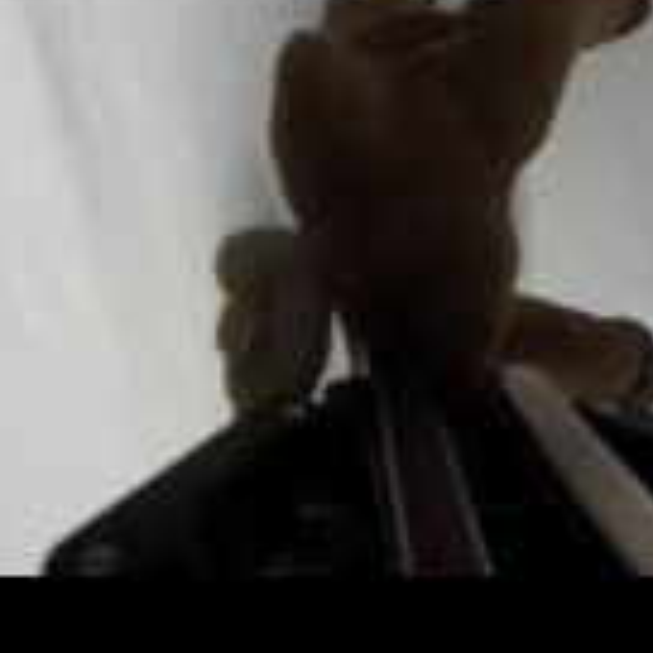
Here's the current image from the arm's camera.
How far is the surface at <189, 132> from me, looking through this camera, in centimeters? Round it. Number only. 27
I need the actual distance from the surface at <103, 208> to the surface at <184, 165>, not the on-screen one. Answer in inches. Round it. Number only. 2
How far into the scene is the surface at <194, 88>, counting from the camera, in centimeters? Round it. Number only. 27
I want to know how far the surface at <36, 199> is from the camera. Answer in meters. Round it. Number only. 0.29
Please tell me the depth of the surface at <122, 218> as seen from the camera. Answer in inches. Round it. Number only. 11
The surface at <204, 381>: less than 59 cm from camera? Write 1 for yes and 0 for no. 1
